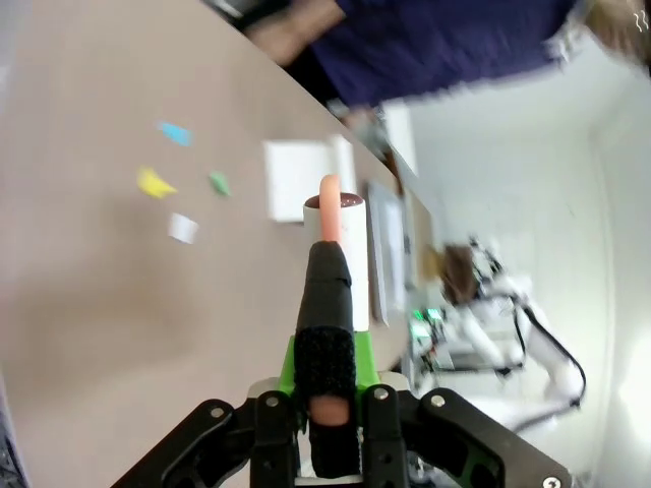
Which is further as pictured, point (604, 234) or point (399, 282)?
point (604, 234)

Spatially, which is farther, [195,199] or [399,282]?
[399,282]

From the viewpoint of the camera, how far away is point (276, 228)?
0.478 metres

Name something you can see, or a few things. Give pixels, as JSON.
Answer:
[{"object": "pink lint roller", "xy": [340, 239]}]

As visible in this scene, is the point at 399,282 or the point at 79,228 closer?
the point at 79,228

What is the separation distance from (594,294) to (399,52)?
12.539 feet

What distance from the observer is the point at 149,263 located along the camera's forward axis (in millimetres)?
277

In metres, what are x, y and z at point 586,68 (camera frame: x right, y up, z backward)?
(2.122, 1.628, -2.243)

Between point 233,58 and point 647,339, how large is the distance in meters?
3.468

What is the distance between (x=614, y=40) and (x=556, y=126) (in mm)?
3512

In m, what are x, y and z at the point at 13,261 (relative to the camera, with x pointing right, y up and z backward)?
(-0.196, 0.001, -0.165)

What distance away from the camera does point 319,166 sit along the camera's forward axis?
480 mm

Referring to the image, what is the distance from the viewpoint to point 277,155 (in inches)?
18.41

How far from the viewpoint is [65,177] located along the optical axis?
0.203m

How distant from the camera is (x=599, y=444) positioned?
10.158 ft

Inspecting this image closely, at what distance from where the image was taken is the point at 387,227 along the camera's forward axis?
3.540ft

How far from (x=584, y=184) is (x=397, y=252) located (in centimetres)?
345.4

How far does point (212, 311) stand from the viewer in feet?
1.142
